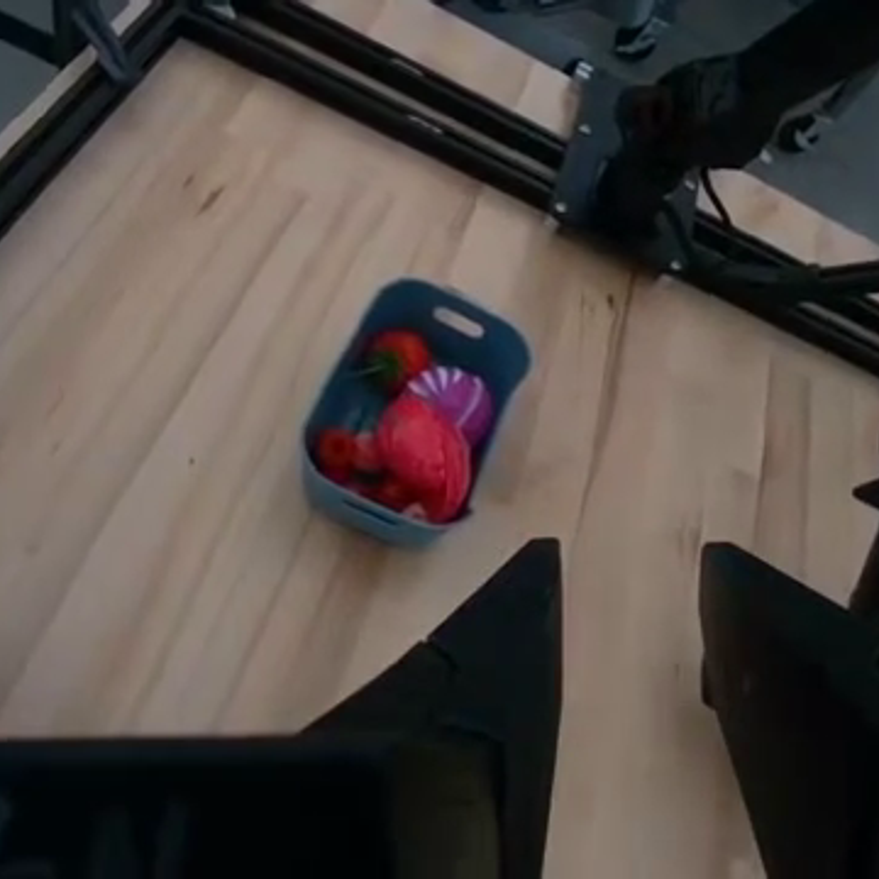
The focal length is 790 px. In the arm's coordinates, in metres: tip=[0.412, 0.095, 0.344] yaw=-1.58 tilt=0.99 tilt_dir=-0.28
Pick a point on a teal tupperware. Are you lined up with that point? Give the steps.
Teal tupperware: pixel (340, 408)
Going straight down, the gripper lands at: (303, 860)
Error right in the image ≈ -0.025 m (measured in the arm's xy plane; from this camera angle, the point appears right of the landing spot)
Error up in the image ≈ 0.238 m
Image right, in the arm's axes = (cos(yaw), sin(yaw)) = (cos(-1.58), sin(-1.58)) = (-0.009, -1.000)
Image up, in the arm's axes = (-sin(yaw), cos(yaw)) = (1.000, -0.009)
Move = error right × image right + error up × image up = -0.025 × (-0.009, -1.000) + 0.238 × (1.000, -0.009) = (0.238, 0.023) m
Goal = tip + move = (0.412, 0.095) + (0.238, 0.023) = (0.650, 0.118) m
Length of the move = √(0.238² + 0.023²) = 0.239 m
Lined up (within 0.02 m)? 0.239 ≥ 0.02, so no
